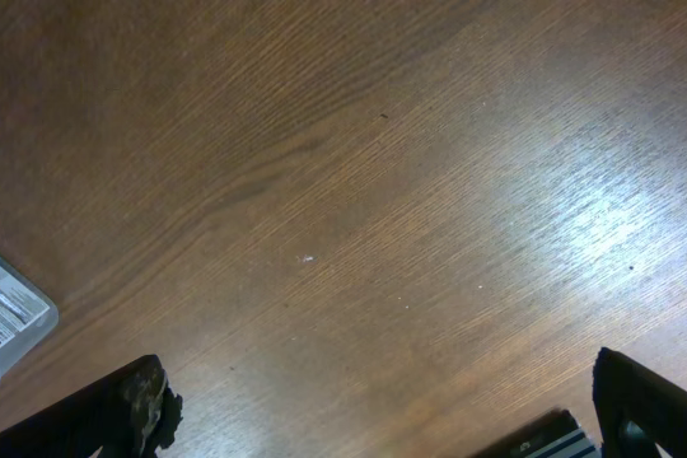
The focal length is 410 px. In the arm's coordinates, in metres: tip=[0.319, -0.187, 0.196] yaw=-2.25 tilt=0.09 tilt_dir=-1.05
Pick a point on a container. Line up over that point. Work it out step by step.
Container: at (9, 317)
Where the gripper would land: (355, 179)
Offset right in the image ≈ -0.236 m
Offset up in the image ≈ -0.089 m
Image right, in the arm's axes = (cos(yaw), sin(yaw)) = (cos(-2.25), sin(-2.25)) = (-0.628, -0.778)
Image up, in the arm's axes = (-sin(yaw), cos(yaw)) = (0.778, -0.628)
Move = offset right × image right + offset up × image up = -0.236 × (-0.628, -0.778) + (-0.089) × (0.778, -0.628) = (0.079, 0.239) m
Target = tip + move = (0.319, -0.187) + (0.079, 0.239) = (0.398, 0.052) m
Length of the move = √(0.079² + 0.239²) = 0.252 m
Lined up before the move (within 0.02 m)? 0.252 ≥ 0.02, so no
